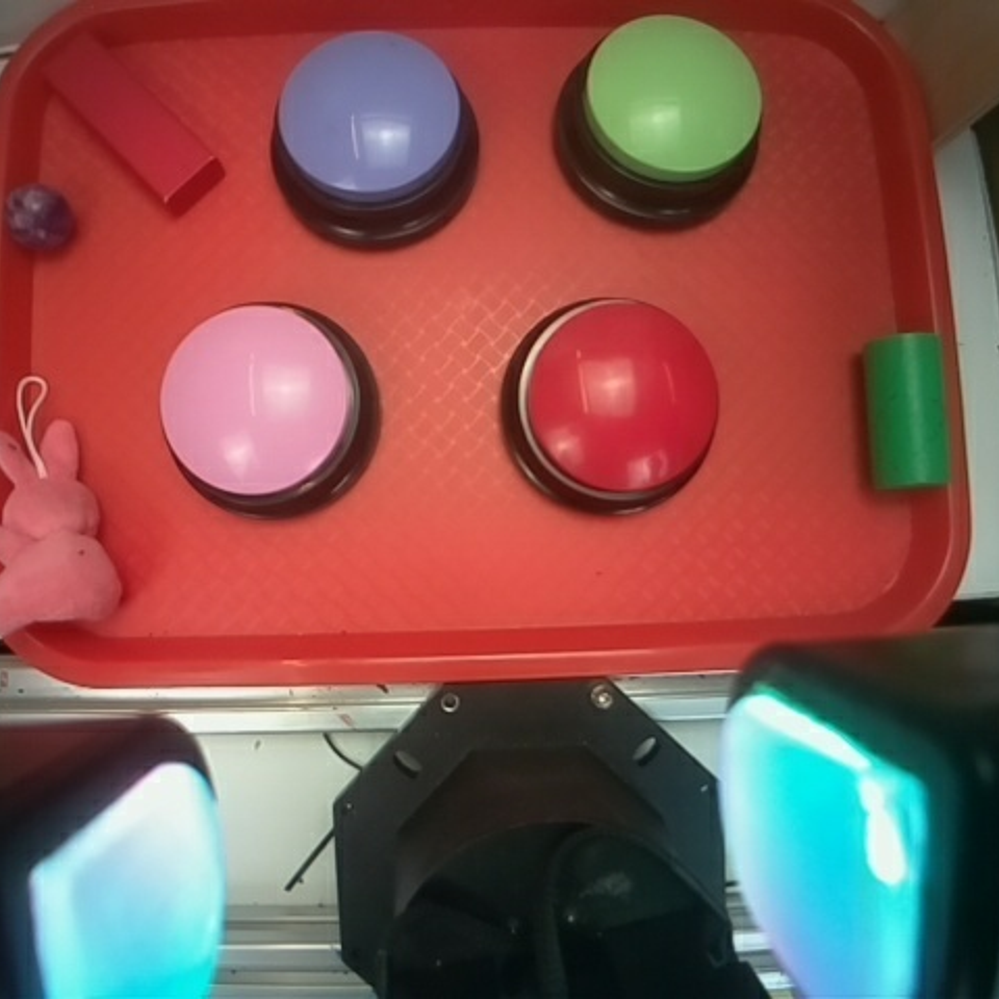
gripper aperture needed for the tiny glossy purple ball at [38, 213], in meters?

Looks like 0.025 m.

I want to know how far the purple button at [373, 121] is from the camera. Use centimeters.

Its depth is about 25.5 cm.

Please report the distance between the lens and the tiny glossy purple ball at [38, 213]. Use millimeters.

Approximately 261 mm.

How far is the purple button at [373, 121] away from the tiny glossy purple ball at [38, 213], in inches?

About 5.5 in apart.

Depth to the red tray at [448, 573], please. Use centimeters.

I'd say 28.3 cm.

